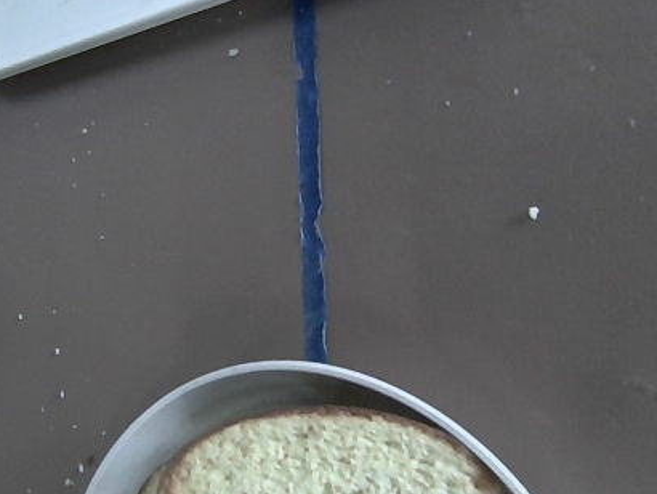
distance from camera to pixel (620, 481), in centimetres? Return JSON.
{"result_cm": 23.0}
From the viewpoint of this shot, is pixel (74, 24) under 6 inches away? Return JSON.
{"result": false}
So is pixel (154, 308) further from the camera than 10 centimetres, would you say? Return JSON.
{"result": true}
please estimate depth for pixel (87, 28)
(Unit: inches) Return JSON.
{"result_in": 13.1}
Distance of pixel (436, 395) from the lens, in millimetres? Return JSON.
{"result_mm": 255}
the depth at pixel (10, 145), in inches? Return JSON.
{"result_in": 13.8}
